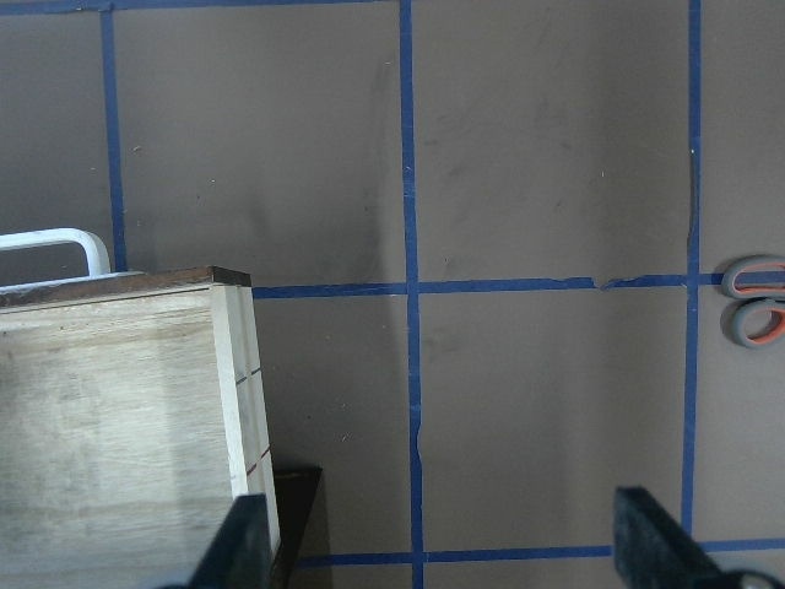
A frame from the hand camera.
[request] how far is the white handle in front of gripper along the direction its pointing
[inches]
[reply] ~7.1 inches
[request] Give the fingertip-relative position of the scissors, gripper frame. [inches]
[reply] Right by 11.8 inches, up by 0.8 inches and forward by 12.9 inches
[request] What lateral offset separates the white handle from the gripper's fingertips, in inches?
[reply] Left by 7.5 inches
